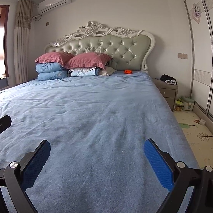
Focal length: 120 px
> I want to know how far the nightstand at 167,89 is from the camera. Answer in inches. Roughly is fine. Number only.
61
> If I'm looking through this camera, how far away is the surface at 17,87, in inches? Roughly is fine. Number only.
50
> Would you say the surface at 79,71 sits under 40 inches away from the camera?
No.
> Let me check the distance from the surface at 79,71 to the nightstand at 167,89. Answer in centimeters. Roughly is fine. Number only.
128
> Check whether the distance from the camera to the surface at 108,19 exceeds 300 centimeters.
No.
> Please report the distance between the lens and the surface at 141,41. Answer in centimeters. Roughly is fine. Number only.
161
